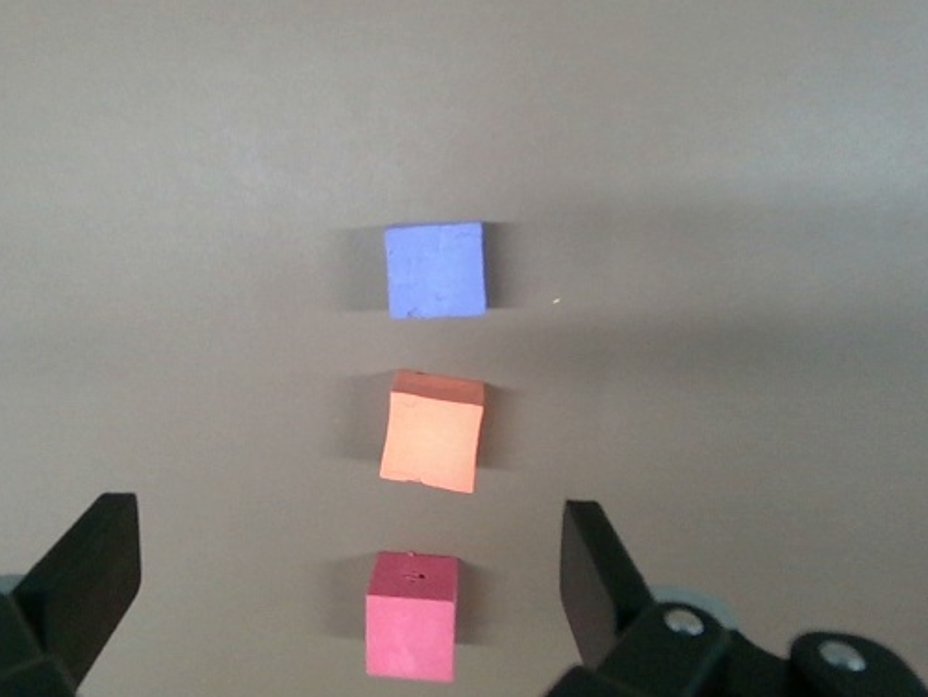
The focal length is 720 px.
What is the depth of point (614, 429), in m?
0.51
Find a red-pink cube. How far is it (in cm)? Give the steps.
Location: (413, 586)
Endpoints: (368, 615), (455, 618)
Span in pixels = sqrt((455 - 368)^2 + (618 - 615)^2) = 87 px
Physical span ≈ 5.9 cm
Distance from the camera = focal length * physical span / span in pixels = 720 * 5.9 / 87 = 48.8 cm
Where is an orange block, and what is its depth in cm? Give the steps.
Location: (434, 423)
Endpoints: (426, 485), (440, 377)
Span in pixels = sqrt((440 - 426)^2 + (485 - 377)^2) = 109 px
Physical span ≈ 7.3 cm
Distance from the camera = focal length * physical span / span in pixels = 720 * 7.3 / 109 = 48.2 cm
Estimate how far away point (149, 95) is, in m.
0.52
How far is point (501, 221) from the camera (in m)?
0.50
